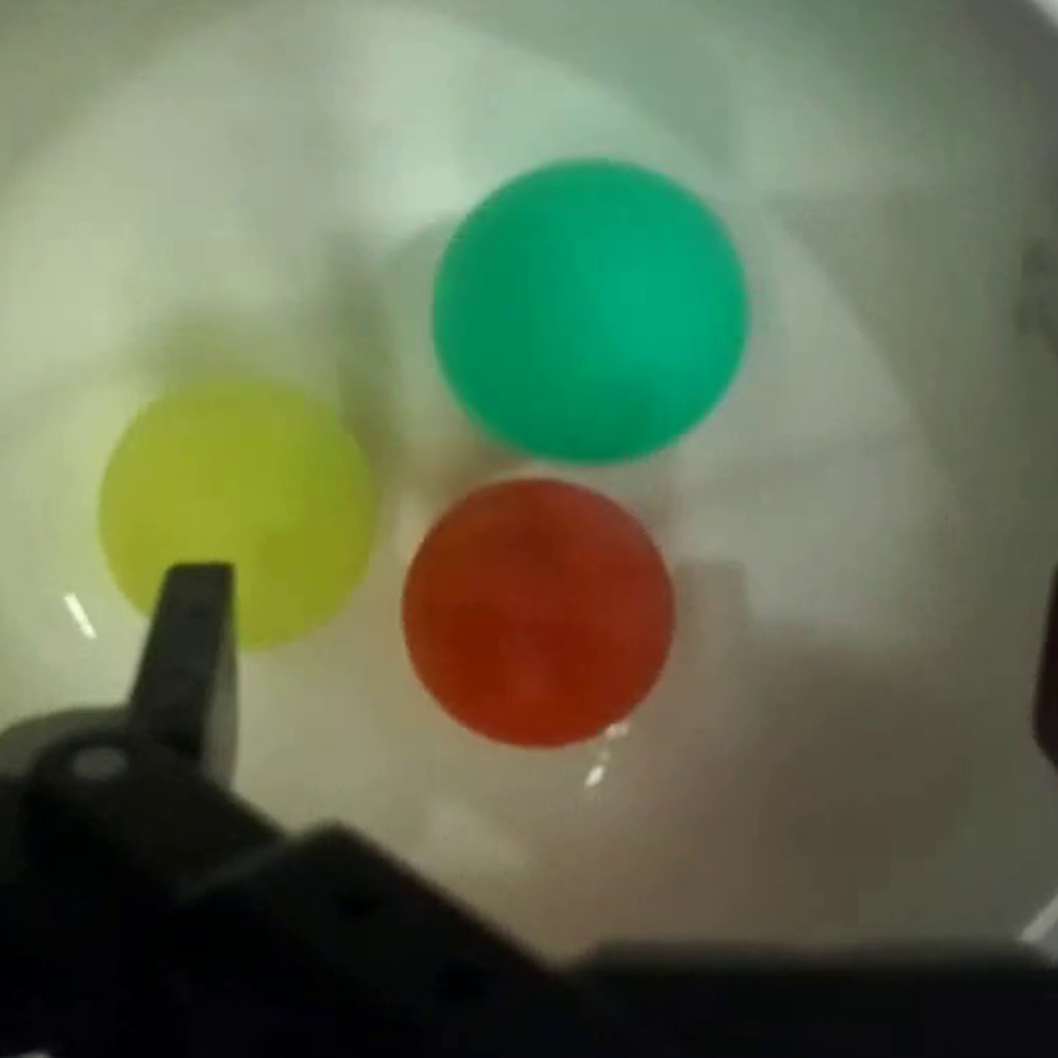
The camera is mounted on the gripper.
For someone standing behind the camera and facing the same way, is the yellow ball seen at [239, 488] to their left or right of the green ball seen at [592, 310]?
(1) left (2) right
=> (1)
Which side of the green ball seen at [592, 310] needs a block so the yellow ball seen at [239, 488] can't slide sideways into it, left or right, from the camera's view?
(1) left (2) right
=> (1)
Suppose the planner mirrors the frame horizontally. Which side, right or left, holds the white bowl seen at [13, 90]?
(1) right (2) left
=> (1)
